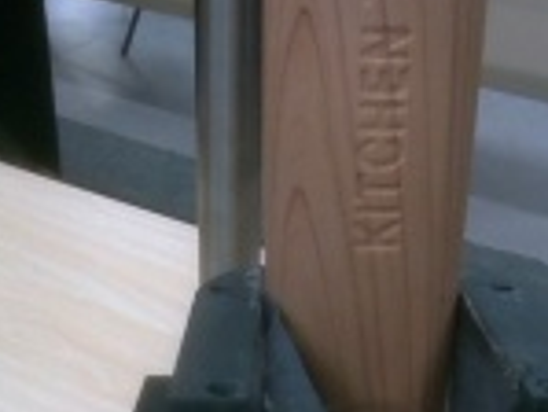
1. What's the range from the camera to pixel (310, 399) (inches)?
3.5 in
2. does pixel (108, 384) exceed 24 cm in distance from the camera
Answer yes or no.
yes
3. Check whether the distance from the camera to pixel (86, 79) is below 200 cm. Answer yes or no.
no
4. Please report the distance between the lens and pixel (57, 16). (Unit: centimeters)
280.8 cm
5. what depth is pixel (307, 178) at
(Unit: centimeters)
9.1 cm
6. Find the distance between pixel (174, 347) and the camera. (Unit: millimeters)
507 mm
